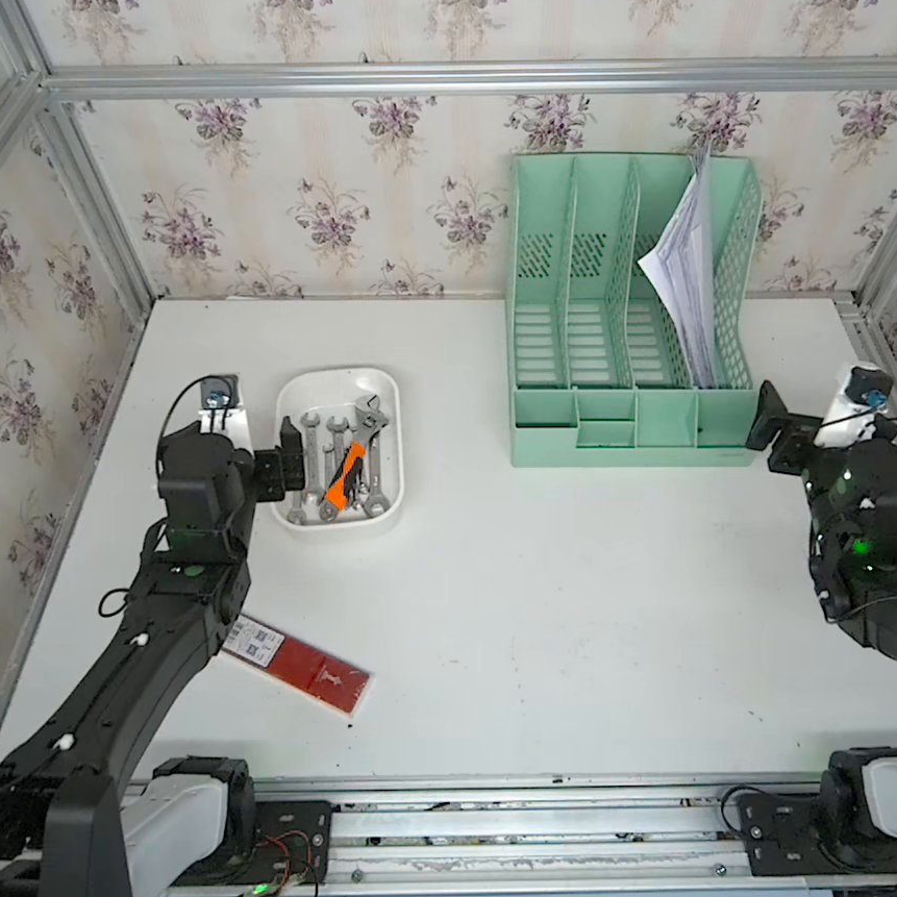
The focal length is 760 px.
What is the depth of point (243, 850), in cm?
67.2
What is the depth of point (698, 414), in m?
1.00
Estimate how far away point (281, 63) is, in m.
0.97
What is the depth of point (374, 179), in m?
1.11
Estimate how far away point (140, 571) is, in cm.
64.2
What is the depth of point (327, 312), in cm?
123.2
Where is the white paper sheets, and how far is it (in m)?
(678, 258), 0.909 m
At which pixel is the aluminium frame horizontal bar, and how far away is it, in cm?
(181, 71), 97.4 cm
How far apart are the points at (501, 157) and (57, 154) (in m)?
0.60
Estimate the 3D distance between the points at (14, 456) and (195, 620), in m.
0.53
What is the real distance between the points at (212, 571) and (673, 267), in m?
0.60
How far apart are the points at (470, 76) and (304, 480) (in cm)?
55.5
